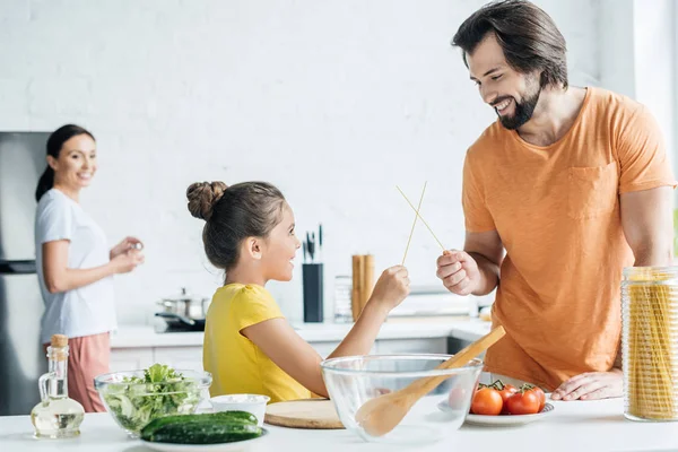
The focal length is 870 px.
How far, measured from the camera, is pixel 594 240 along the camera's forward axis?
7.12 feet

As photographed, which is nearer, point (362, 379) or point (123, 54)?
point (362, 379)

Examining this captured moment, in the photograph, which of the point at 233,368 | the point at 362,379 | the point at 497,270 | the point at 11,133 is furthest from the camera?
the point at 11,133

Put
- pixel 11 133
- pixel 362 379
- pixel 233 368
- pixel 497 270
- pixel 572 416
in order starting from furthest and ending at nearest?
1. pixel 11 133
2. pixel 497 270
3. pixel 233 368
4. pixel 572 416
5. pixel 362 379

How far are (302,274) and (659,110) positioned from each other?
6.14 ft

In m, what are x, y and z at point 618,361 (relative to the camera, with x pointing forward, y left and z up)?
(2.24, -0.72, -0.35)

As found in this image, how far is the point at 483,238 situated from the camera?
243 cm

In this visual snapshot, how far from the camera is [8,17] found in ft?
13.1

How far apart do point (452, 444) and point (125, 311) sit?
2.93 meters

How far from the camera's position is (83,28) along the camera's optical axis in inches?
160

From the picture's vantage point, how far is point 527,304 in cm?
230

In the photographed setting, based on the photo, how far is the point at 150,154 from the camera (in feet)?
13.4

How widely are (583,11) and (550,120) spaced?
98.3 inches

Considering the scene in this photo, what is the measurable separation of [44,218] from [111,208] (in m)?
0.77

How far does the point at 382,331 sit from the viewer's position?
142 inches

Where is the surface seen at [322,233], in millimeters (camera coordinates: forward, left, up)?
(4234, 79, -36)

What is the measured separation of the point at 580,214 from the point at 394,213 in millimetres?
2169

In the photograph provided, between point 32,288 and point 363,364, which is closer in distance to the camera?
point 363,364

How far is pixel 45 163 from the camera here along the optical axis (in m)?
3.67

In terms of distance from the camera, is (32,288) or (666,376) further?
(32,288)

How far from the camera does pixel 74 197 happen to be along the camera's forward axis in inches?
136

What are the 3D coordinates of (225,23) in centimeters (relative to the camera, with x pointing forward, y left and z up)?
(418, 54, 97)

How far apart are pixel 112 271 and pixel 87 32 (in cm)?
130
